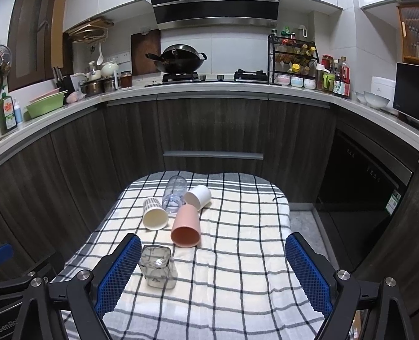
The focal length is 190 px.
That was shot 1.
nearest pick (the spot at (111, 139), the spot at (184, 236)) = the spot at (184, 236)
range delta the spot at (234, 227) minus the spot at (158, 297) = 19 cm
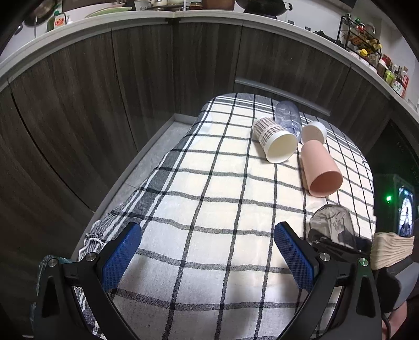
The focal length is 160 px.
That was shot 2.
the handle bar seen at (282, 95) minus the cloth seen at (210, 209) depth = 50 cm
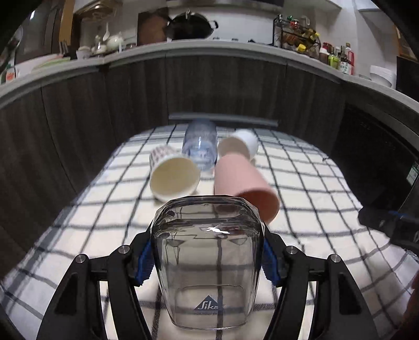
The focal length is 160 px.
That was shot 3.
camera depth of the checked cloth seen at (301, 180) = 29 cm
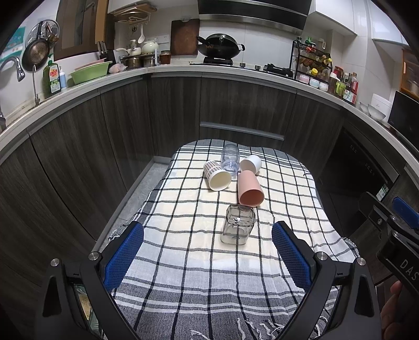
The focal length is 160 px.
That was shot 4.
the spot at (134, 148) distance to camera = 99 cm
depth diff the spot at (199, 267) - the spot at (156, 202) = -14 cm
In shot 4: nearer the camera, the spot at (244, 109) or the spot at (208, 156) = the spot at (208, 156)
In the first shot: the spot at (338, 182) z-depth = 83 cm
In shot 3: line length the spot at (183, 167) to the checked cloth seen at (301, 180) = 24 cm
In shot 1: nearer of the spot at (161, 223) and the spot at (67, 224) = the spot at (161, 223)
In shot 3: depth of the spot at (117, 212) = 21 cm
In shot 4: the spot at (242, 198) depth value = 46 cm
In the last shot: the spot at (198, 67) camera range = 79 cm
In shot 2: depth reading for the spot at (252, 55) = 62 cm
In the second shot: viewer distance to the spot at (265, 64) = 64 cm
